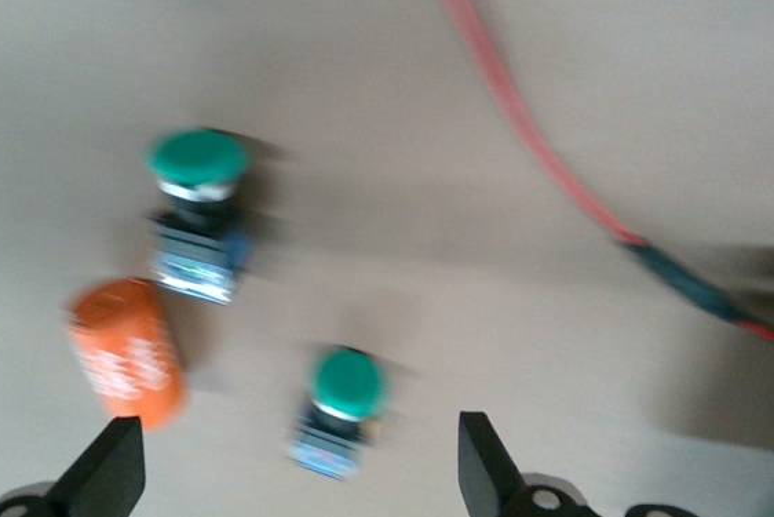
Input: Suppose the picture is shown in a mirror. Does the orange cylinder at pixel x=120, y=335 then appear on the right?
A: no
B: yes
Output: B
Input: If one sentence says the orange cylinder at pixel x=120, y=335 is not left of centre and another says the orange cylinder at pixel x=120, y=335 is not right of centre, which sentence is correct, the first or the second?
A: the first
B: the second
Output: B
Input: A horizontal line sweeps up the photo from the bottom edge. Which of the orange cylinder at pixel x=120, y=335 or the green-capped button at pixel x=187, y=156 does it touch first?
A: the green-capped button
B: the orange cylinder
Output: B
